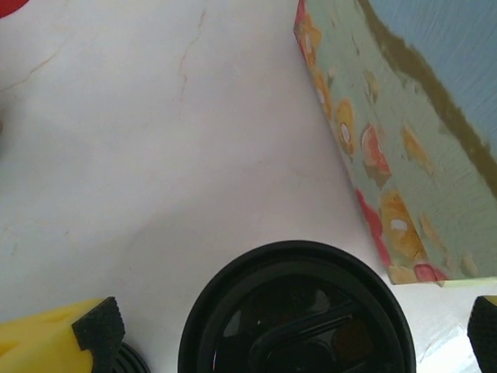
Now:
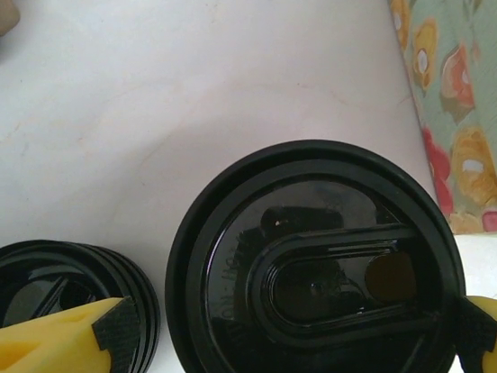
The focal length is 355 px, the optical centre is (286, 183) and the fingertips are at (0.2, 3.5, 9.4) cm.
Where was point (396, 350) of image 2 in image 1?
out of view
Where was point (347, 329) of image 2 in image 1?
out of view
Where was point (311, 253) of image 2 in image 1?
[289, 338]
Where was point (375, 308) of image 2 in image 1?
[345, 370]
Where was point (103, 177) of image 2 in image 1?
[92, 266]
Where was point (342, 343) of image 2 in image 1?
out of view
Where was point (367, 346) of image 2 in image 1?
out of view
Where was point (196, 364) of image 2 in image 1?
out of view
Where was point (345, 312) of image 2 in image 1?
out of view
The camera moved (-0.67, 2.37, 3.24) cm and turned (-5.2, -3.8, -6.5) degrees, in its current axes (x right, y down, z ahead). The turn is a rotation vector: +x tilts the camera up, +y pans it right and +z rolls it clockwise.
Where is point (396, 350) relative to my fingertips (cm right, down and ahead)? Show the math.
Same point in image 1: out of view, so can't triangulate
Depth ≈ 10.0 cm
Right of the camera = (x − centre x) × depth ÷ focal length = (396 − 286) × 10.0 ÷ 355 = 3.1 cm
Down from the camera = (y − centre y) × depth ÷ focal length = (350 − 183) × 10.0 ÷ 355 = 4.7 cm
Offset = (right, down, depth) − fingertips = (3.1, 4.7, 10.0) − (0.2, 3.5, 9.4) = (2.9, 1.2, 0.6) cm
Would the fingertips close on that exact spot? maybe
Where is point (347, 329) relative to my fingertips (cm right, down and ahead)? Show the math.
Same point in image 1: out of view, so can't triangulate
Depth ≈ 10.0 cm
Right of the camera = (x − centre x) × depth ÷ focal length = (347 − 286) × 10.0 ÷ 355 = 1.7 cm
Down from the camera = (y − centre y) × depth ÷ focal length = (329 − 183) × 10.0 ÷ 355 = 4.1 cm
Offset = (right, down, depth) − fingertips = (1.7, 4.1, 10.0) − (0.2, 3.5, 9.4) = (1.5, 0.6, 0.6) cm
Would the fingertips close on that exact spot? yes
